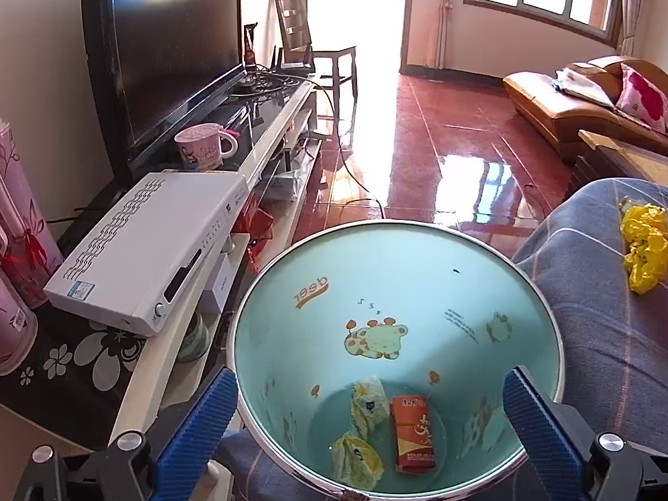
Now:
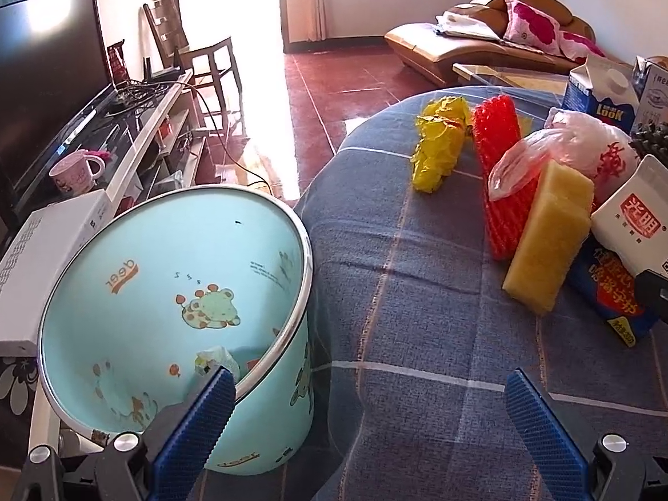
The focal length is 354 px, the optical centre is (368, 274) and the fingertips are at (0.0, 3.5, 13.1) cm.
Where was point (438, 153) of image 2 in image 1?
[659, 266]
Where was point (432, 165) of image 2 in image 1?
[652, 274]
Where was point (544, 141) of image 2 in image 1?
out of view
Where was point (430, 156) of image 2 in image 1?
[650, 266]
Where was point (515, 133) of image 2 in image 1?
out of view
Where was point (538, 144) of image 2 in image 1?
out of view
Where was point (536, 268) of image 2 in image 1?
out of view
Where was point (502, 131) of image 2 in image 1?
out of view
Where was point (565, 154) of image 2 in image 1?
out of view
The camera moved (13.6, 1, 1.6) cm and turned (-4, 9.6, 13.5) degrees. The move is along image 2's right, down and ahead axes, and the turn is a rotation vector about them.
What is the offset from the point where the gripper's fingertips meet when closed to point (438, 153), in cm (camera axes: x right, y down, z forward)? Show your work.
Match in image 1: (659, 266)
Lens distortion: too large to triangulate
Depth ≈ 22.7 cm
Right of the camera ≈ 4.7 cm
Down from the camera ≈ -8.2 cm
From the fingertips = (right, down, depth) - fingertips = (4.7, -8.2, 22.7) - (0.0, 3.5, 13.1) = (4.7, -11.7, 9.6) cm
Between the fingers? no
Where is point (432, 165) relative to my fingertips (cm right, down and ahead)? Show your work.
Match in image 1: (652, 274)
Lens distortion: too large to triangulate
Depth ≈ 23.3 cm
Right of the camera ≈ 4.4 cm
Down from the camera ≈ -7.5 cm
From the fingertips = (right, down, depth) - fingertips = (4.4, -7.5, 23.3) - (0.0, 3.5, 13.1) = (4.4, -11.0, 10.2) cm
Between the fingers? no
